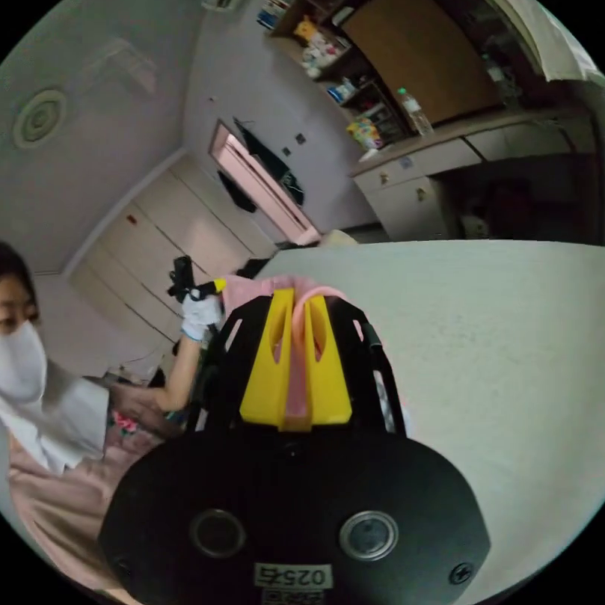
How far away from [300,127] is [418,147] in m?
1.086

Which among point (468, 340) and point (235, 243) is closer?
point (468, 340)

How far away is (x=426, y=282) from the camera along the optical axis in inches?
11.02

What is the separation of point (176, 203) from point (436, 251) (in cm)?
320.4

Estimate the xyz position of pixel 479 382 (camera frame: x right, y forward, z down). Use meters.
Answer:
(0.177, 0.159, 0.083)

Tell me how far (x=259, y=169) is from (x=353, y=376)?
2.828 meters

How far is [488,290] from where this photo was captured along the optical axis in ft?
0.656

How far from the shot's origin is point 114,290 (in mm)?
2194

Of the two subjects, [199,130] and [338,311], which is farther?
[199,130]

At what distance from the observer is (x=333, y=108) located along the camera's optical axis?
39.47 inches

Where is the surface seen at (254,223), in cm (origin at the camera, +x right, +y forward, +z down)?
(-73.4, 303.7, -119.0)

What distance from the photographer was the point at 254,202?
2542mm

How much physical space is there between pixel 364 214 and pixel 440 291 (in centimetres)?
166.6

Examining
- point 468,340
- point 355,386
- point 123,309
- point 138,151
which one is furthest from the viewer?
point 123,309

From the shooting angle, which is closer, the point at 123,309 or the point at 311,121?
the point at 311,121

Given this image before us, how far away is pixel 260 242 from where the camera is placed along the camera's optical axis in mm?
3163

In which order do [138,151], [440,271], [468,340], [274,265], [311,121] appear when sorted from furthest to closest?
[138,151]
[311,121]
[274,265]
[440,271]
[468,340]

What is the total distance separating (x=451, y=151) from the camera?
53.6cm

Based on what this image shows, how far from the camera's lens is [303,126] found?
124.1 cm

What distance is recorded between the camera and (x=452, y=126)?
0.504 m

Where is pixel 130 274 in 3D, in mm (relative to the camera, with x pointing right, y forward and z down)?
(-2331, 2291, -341)

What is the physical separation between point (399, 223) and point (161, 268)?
2.876m

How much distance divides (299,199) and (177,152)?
7.115 feet
